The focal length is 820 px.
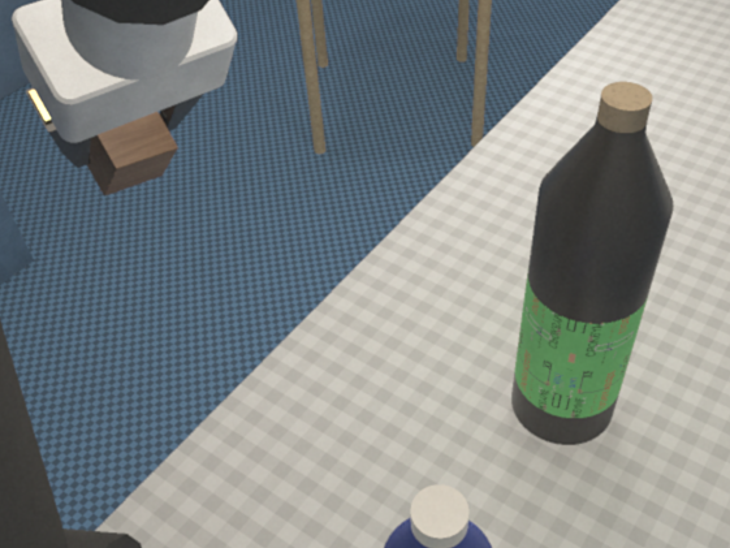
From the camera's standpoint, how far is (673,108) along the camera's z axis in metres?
0.993

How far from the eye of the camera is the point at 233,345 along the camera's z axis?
5.237 ft

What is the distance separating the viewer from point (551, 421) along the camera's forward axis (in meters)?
0.656

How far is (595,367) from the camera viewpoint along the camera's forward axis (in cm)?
59.9

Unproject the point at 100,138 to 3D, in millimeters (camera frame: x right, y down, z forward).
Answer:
(-169, -87, 540)

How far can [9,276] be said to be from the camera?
1.748m

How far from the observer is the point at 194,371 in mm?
1557

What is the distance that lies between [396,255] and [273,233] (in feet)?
3.279

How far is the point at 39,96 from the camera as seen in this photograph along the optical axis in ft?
1.478

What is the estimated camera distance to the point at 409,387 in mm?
725

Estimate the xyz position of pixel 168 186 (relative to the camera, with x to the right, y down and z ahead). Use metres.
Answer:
(-0.453, -0.201, 1.939)

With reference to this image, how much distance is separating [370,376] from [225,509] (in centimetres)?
16.9

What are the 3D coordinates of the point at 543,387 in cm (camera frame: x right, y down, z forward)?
(13.9, 8.8, 63.4)

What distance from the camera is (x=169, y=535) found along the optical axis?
25.20 inches
